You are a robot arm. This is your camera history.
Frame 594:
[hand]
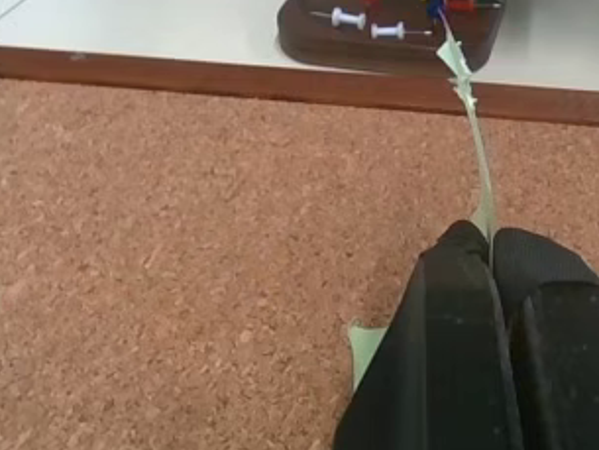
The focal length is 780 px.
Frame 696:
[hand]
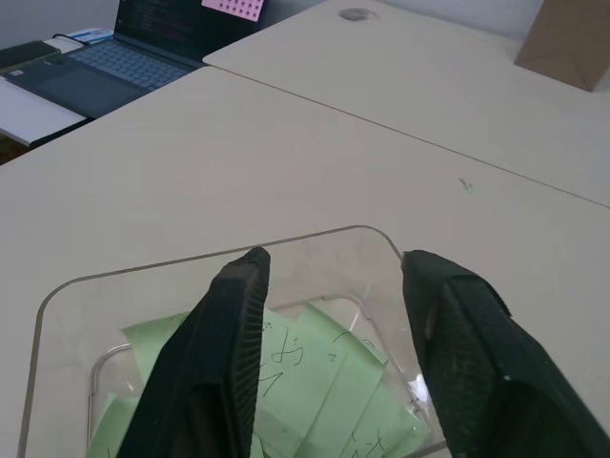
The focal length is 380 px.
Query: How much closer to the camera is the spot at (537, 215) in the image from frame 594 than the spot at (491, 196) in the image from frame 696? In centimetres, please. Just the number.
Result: 11.8
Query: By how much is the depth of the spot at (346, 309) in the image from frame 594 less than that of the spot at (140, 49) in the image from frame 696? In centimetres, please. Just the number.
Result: 55.3
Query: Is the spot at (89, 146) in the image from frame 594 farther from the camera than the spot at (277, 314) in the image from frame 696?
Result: yep
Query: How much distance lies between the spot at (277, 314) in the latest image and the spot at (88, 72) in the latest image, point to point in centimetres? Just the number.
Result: 64.8
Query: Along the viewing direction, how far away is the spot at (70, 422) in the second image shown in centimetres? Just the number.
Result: 16.7
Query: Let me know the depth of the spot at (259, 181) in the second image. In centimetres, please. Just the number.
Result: 31.0
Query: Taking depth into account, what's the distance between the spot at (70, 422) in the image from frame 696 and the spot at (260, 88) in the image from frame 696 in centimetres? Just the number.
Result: 37.2
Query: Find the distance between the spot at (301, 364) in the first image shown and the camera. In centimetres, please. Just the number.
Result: 18.2
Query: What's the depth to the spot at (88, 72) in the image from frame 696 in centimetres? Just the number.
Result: 64.3
